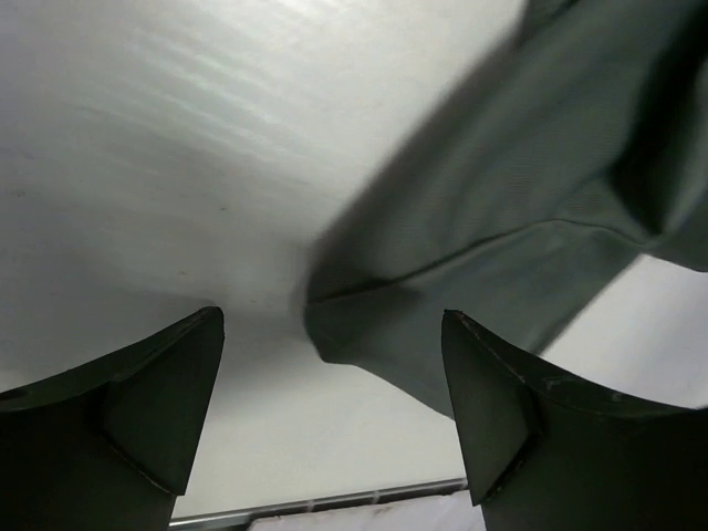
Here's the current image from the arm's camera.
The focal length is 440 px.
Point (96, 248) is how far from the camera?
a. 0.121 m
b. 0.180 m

a.

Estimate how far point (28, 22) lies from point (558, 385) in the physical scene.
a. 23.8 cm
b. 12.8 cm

b.

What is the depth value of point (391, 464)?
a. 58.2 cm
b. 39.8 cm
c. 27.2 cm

c.

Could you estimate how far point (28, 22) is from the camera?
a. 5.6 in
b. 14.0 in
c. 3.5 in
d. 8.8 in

c.

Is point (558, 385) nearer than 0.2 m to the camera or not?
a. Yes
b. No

a.

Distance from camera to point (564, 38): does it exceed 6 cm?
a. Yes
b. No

a.

